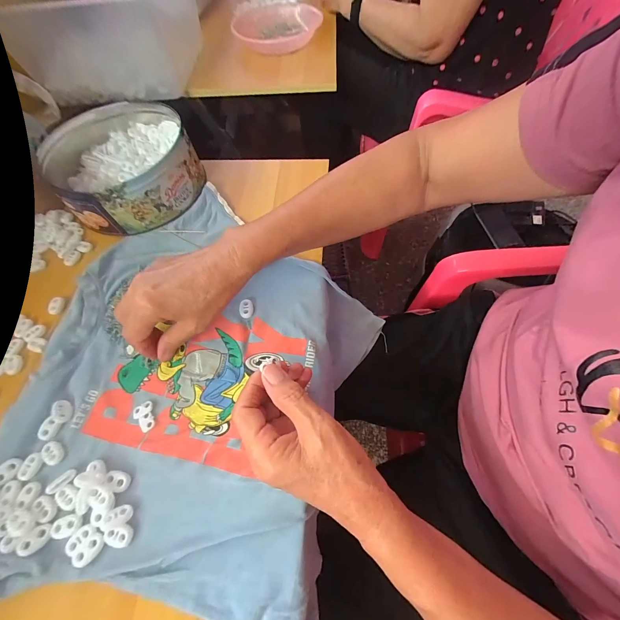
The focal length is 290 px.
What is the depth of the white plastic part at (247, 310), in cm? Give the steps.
Opposite edges: (246, 298), (246, 319)
Real size: about 2.3 cm
Apparent size = 319 - 298 = 21 px
Distance = focal length * real size / apparent size = 290 * 2.3 / 21 = 31.8 cm
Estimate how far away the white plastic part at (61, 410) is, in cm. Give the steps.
Opposite edges: (61, 400), (61, 423)
Real size: about 2.2 cm
Apparent size = 423 - 400 = 23 px
Distance = focal length * real size / apparent size = 290 * 2.2 / 23 = 27.7 cm
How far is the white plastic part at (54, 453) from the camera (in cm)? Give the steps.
Opposite edges: (52, 441), (52, 466)
Real size: about 2.3 cm
Apparent size = 466 - 441 = 25 px
Distance = focal length * real size / apparent size = 290 * 2.3 / 25 = 26.7 cm
